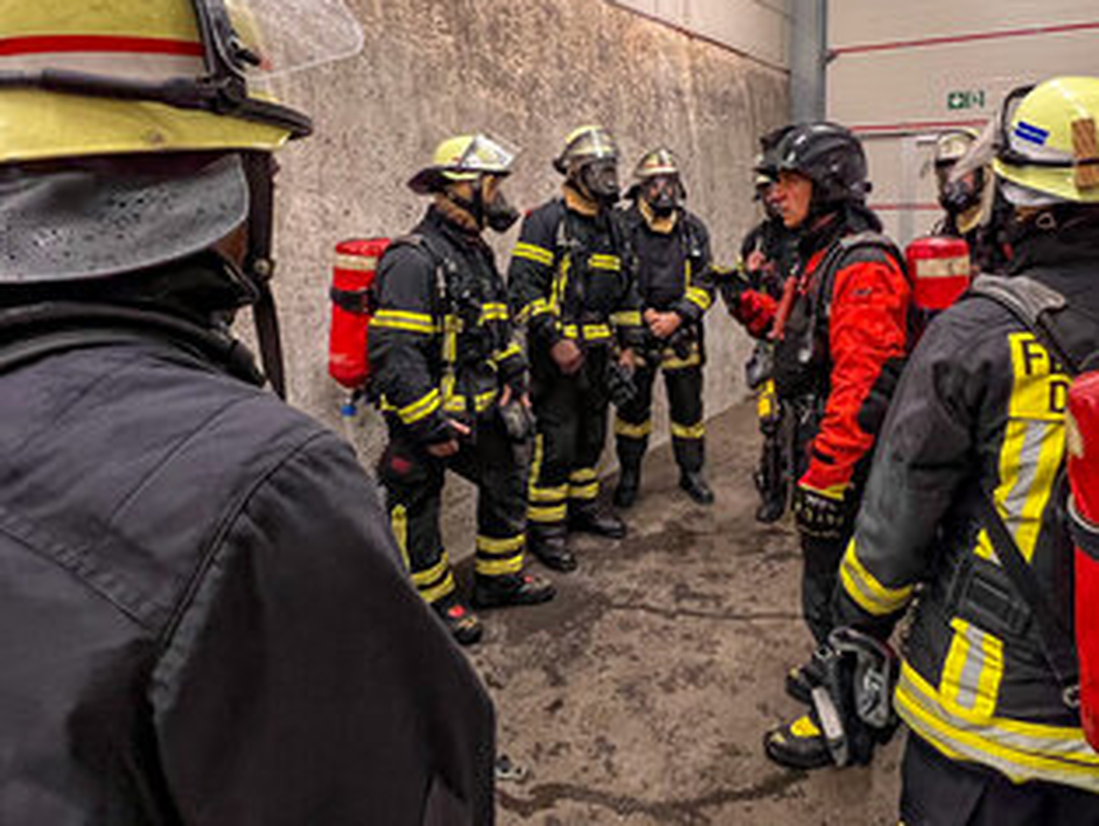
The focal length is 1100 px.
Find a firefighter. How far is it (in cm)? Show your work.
Location: (831, 362)
Edges: (810, 761), (831, 124)
Size in the image = sqrt((831 - 810)^2 + (761 - 124)^2) = 637 px
True size ≈ 154.6 cm
Depth = focal length * true size / size in the image = 1100 * 154.6 / 637 = 267.0 cm
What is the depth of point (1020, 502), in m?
1.490
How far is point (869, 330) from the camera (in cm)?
247.6
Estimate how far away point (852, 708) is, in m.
1.846
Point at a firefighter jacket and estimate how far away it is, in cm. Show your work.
Location: (1006, 467)
Edges: (950, 754), (1055, 236)
Size in the image = sqrt((1055 - 950)^2 + (754 - 236)^2) = 529 px
True size ≈ 73.6 cm
Depth = focal length * true size / size in the image = 1100 * 73.6 / 529 = 153.0 cm
